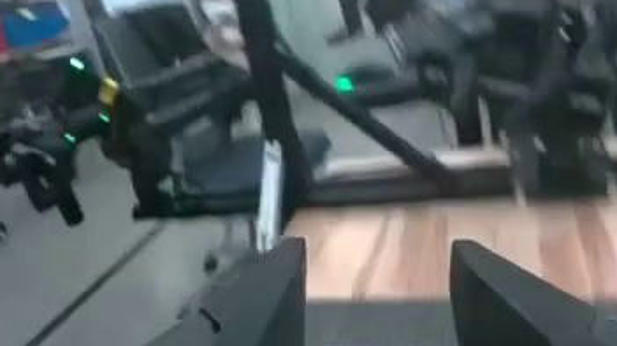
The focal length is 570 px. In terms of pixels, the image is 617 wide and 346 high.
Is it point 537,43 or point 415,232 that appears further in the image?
point 415,232

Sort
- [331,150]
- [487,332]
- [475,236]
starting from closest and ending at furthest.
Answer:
[487,332] → [475,236] → [331,150]

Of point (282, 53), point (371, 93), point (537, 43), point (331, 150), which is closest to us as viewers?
point (537, 43)

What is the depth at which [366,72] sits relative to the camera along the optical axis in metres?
1.23

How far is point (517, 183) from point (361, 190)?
0.22 m

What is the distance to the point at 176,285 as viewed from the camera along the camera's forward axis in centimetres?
251.3

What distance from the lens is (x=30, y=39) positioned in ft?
11.67

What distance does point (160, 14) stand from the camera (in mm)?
2127

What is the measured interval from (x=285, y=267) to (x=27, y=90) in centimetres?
80.5

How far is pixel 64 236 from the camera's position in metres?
3.27

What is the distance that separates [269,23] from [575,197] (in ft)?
1.46

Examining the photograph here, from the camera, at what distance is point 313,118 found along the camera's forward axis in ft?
2.68

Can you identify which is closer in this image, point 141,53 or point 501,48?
point 501,48

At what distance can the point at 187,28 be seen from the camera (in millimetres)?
2218

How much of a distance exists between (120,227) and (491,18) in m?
2.96

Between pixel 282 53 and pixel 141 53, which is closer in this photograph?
pixel 282 53

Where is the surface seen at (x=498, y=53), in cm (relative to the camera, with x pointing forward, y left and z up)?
(55.6, -18.8, 11.8)

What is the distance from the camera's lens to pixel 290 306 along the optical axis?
0.270 feet

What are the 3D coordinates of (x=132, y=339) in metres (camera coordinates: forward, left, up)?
(2.197, 0.666, -0.633)

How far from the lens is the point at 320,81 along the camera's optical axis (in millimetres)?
761

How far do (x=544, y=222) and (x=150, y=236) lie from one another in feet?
8.62

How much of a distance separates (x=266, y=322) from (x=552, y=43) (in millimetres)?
543

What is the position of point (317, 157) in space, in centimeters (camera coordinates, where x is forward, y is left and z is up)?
(88.1, -1.4, 2.5)
